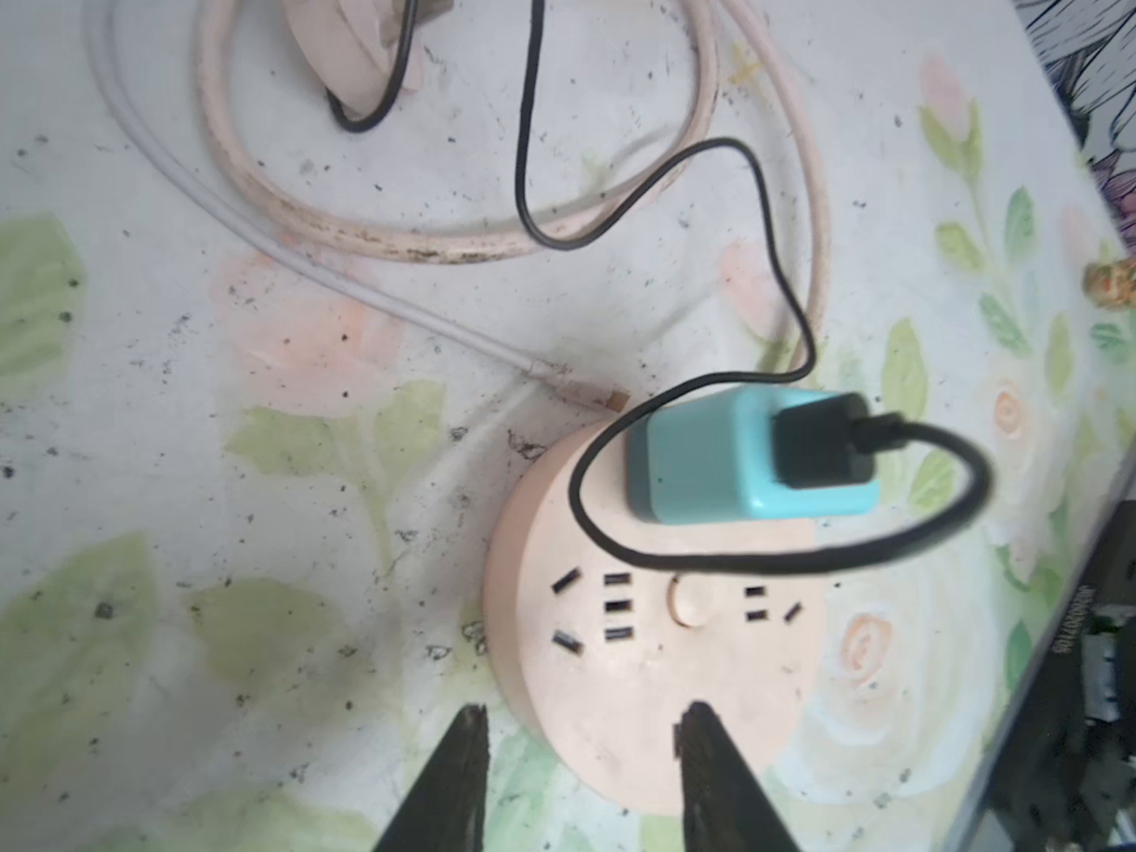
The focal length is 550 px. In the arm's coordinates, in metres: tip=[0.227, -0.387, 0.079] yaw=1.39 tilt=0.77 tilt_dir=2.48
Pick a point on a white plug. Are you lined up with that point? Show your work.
White plug: pixel (344, 2)
Where the gripper would land if lowered vertically: (512, 690)
Offset right in the picture ≈ -0.048 m
Offset up in the picture ≈ 0.150 m
Picture right, in the arm's axes = (cos(yaw), sin(yaw)) = (cos(1.39), sin(1.39)) = (0.180, 0.984)
Picture up, in the arm's axes = (-sin(yaw), cos(yaw)) = (-0.984, 0.180)
Move = offset right × picture right + offset up × picture up = -0.048 × (0.180, 0.984) + 0.150 × (-0.984, 0.180) = (-0.156, -0.020) m
Target = tip + move = (0.227, -0.387) + (-0.156, -0.020) = (0.071, -0.407) m
Distance to move = √((-0.156)² + (-0.020)²) = 0.157 m
Lined up (within 0.02 m)? 0.157 ≥ 0.02, so no
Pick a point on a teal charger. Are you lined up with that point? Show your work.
Teal charger: pixel (744, 454)
Where the gripper would land if lowered vertically: (512, 690)
Offset right in the picture ≈ 0.031 m
Offset up in the picture ≈ 0.048 m
Picture right, in the arm's axes = (cos(yaw), sin(yaw)) = (cos(1.39), sin(1.39)) = (0.180, 0.984)
Picture up, in the arm's axes = (-sin(yaw), cos(yaw)) = (-0.984, 0.180)
Move = offset right × picture right + offset up × picture up = 0.031 × (0.180, 0.984) + 0.048 × (-0.984, 0.180) = (-0.042, 0.039) m
Target = tip + move = (0.227, -0.387) + (-0.042, 0.039) = (0.185, -0.348) m
Distance to move = √((-0.042)² + 0.039²) = 0.057 m
Lined up (within 0.02 m)? 0.057 ≥ 0.02, so no
